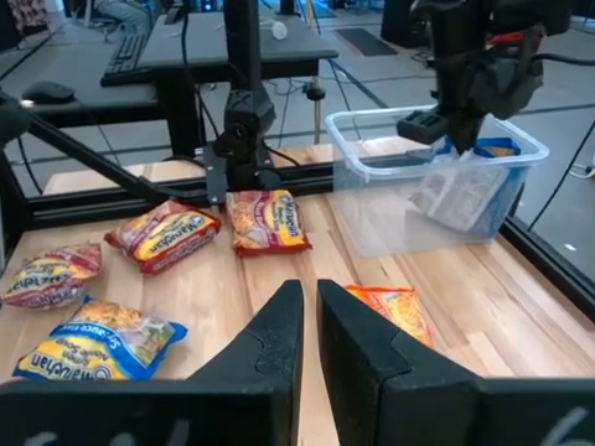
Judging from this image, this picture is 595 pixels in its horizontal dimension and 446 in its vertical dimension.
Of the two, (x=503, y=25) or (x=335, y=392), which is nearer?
(x=335, y=392)

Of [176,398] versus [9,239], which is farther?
[9,239]

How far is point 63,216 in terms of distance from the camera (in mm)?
624

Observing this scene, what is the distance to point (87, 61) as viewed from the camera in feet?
3.71

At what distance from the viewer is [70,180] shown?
727 mm

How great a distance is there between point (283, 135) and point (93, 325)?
2481mm

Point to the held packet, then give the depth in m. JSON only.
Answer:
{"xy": [458, 192], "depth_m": 0.545}

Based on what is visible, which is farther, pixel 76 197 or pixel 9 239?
pixel 76 197

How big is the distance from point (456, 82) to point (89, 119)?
797mm

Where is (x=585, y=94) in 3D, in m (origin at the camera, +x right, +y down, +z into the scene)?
(2.410, -1.075, 3.498)

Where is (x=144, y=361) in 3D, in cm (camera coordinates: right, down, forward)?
(-15.7, 14.2, 40.2)

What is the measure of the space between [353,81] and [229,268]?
346.5cm

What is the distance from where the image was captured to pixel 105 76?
98.8 cm

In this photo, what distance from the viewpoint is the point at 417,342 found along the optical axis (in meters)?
0.07

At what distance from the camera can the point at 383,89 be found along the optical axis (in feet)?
11.73

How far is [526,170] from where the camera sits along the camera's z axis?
54.2 centimetres

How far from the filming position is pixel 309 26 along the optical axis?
1125 mm

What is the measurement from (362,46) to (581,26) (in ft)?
8.70
